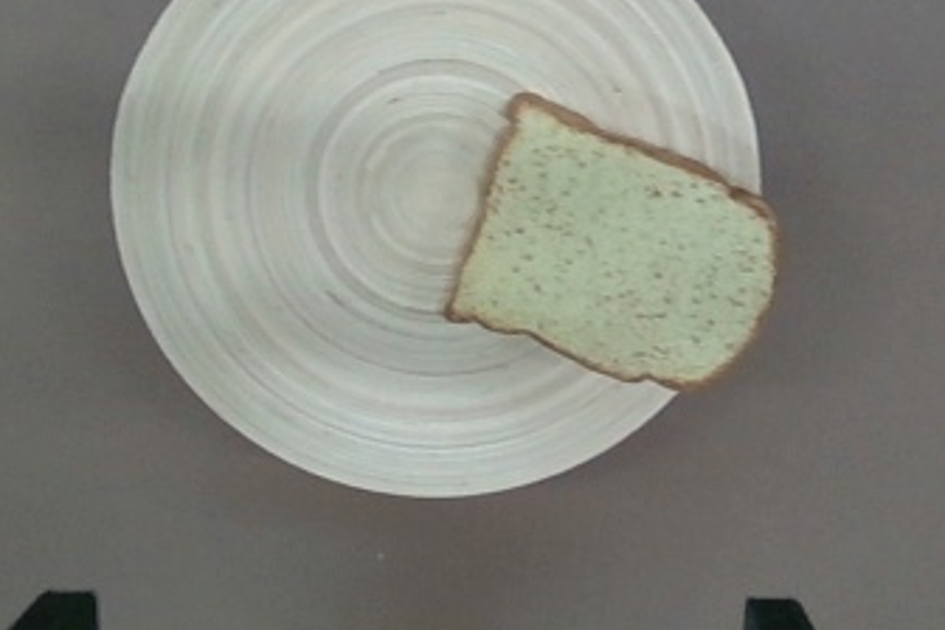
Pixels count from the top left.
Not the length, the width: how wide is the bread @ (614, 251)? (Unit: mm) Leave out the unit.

142

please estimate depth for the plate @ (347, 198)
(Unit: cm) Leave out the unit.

53.3

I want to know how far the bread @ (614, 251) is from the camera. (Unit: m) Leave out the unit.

0.510

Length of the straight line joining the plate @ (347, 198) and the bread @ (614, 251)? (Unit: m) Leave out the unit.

0.132

